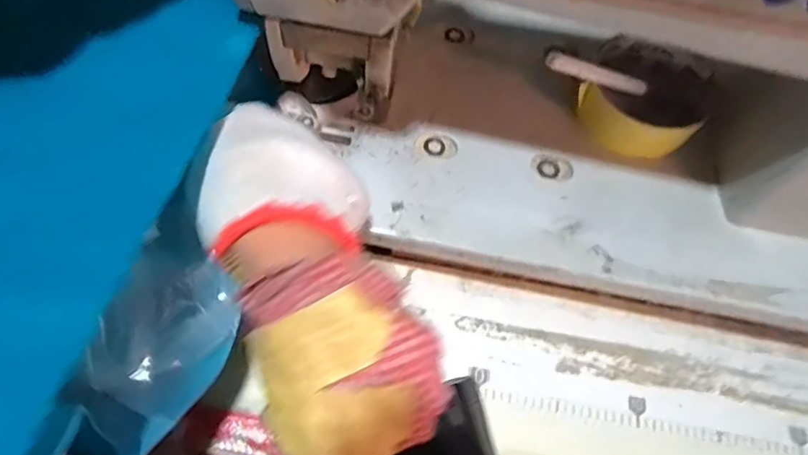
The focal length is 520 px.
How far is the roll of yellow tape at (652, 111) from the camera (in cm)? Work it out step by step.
Opposite edges: (577, 97), (707, 97)
True span: about 8.5 cm
Span in pixels = 707 - 577 = 130 px
Depth = focal length * true span / span in pixels = 520 * 8.5 / 130 = 34.0 cm
